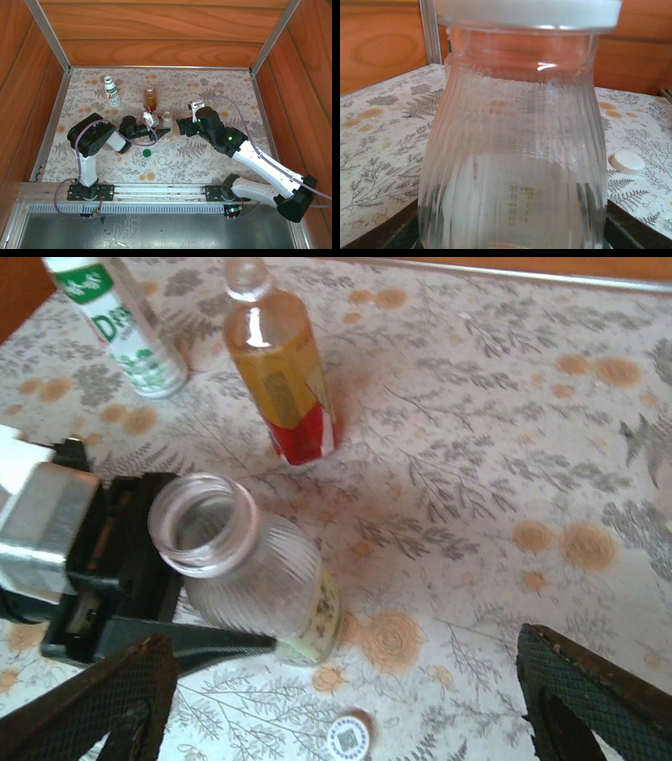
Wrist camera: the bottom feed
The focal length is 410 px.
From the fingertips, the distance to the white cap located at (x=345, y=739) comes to 0.21 m.
